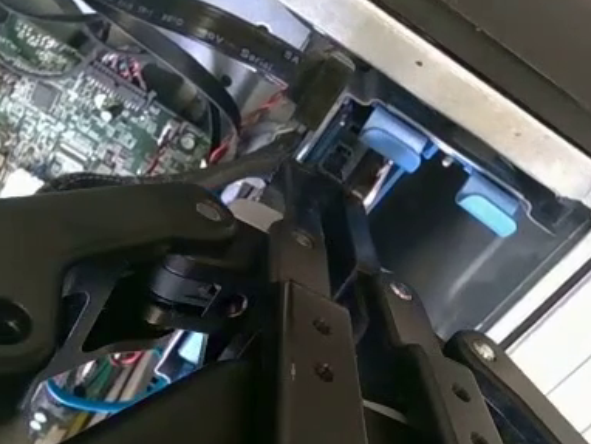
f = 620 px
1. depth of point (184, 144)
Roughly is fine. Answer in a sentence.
Point (184, 144) sits 0.31 m from the camera.
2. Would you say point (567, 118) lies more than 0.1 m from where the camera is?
yes
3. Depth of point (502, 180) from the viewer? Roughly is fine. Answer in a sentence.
Point (502, 180) is at a depth of 0.16 m.
